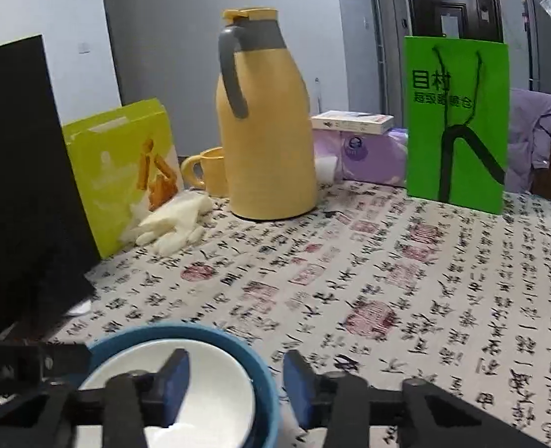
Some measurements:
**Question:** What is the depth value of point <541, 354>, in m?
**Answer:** 0.263

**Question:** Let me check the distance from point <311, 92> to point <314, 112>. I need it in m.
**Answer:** 0.172

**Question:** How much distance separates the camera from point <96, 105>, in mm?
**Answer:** 2488

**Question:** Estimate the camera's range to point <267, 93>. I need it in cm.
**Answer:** 49.1

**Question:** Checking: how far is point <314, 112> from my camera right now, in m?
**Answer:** 3.010

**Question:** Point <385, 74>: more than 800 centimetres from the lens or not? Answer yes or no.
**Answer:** no

